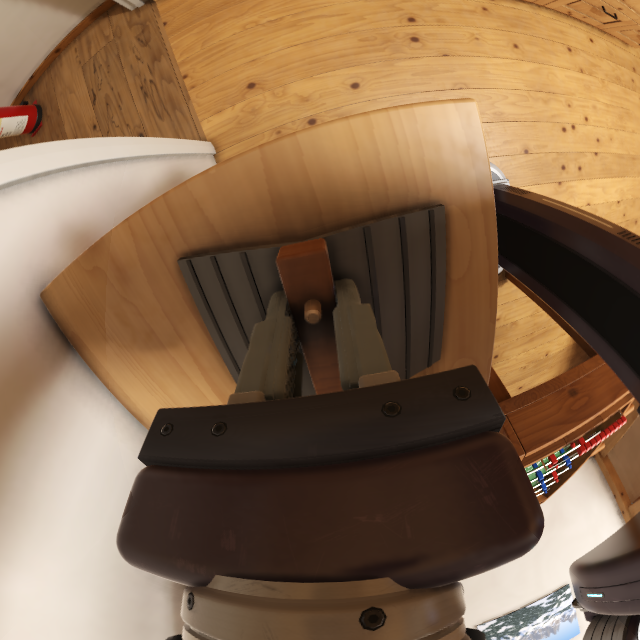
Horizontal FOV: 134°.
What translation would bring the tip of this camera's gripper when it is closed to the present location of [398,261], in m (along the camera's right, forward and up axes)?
(0.050, 0.007, 0.028)

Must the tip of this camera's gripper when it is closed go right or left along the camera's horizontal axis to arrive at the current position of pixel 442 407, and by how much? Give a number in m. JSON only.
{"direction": "right", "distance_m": 0.030}

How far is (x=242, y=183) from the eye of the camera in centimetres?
15.3

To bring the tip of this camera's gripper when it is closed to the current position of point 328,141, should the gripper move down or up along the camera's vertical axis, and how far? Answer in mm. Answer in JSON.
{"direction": "up", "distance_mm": 100}

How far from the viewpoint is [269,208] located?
0.163 meters

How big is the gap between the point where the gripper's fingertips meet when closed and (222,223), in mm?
86

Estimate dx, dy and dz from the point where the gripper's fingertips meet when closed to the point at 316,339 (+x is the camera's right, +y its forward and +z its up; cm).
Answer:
(0.0, -0.7, -1.8)

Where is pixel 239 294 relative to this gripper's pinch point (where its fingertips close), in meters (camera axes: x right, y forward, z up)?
(-0.049, 0.015, 0.009)

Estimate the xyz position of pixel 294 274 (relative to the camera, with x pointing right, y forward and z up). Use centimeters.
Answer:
(-1.2, 12.5, 2.1)

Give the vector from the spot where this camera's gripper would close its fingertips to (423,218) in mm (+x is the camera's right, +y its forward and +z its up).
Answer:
(66, 0, 56)

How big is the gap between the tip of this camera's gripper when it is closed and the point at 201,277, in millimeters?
84

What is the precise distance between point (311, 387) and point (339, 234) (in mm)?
113

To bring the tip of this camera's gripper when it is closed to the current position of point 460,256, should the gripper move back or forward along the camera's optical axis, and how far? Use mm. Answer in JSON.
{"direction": "forward", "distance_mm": 29}

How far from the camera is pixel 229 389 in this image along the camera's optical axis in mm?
253

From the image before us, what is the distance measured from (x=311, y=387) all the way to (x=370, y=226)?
0.120 meters

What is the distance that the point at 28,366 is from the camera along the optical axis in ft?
0.524

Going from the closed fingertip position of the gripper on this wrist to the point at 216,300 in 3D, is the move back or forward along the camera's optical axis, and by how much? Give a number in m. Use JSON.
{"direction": "forward", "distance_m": 0.027}

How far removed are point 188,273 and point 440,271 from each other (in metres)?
0.179

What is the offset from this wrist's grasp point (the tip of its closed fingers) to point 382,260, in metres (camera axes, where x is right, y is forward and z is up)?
(0.039, 0.002, 0.028)

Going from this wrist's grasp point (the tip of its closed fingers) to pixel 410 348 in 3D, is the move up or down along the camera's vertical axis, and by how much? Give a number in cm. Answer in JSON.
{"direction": "down", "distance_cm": 2.9}
